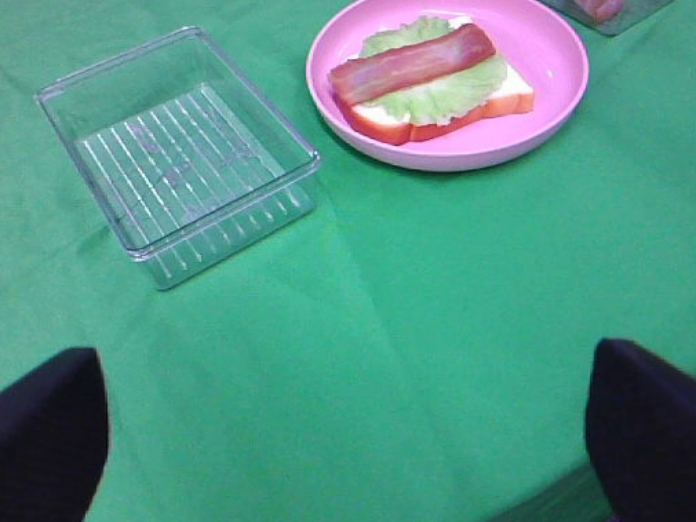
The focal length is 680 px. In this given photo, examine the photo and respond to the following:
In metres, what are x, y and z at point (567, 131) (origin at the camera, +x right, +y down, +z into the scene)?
(0.162, -0.096, 0.500)

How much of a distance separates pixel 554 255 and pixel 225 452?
0.23 metres

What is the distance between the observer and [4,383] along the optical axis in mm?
408

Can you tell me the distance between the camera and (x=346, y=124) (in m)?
0.51

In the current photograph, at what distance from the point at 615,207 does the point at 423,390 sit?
18.6cm

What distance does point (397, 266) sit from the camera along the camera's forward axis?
438 millimetres

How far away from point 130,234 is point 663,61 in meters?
0.43

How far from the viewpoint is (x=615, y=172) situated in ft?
1.55

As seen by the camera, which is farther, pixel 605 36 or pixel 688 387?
pixel 605 36

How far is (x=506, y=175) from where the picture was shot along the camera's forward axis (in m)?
0.48

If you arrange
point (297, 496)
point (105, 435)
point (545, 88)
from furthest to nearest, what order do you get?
point (545, 88) > point (297, 496) > point (105, 435)

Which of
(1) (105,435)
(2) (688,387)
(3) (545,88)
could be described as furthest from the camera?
(3) (545,88)

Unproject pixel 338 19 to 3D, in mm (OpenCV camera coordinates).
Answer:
(-8, -198, 546)

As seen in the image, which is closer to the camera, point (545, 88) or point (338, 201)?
point (338, 201)

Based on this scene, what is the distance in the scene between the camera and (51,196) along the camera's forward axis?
0.50m

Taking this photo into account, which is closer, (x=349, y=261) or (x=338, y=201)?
(x=349, y=261)

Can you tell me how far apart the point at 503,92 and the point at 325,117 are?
13.3cm

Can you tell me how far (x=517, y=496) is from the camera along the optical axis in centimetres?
35.3

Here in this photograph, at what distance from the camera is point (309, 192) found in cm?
45.3

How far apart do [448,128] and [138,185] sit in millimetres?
231

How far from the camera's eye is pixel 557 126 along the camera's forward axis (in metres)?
0.46

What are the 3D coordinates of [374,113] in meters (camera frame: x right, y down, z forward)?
(0.019, -0.108, 0.492)

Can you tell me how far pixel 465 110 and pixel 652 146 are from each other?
0.14 meters
